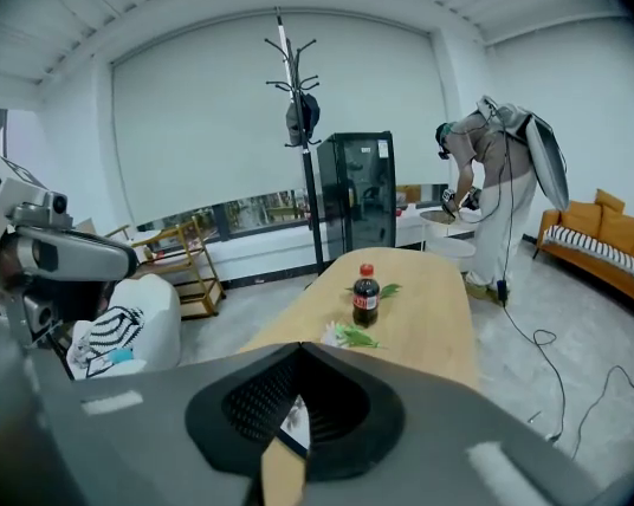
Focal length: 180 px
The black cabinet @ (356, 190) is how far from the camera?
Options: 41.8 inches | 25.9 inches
41.8 inches
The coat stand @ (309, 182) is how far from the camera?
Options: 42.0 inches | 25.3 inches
42.0 inches
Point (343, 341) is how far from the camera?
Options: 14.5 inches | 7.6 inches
14.5 inches
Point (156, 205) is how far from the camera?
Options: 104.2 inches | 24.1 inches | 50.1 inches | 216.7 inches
50.1 inches
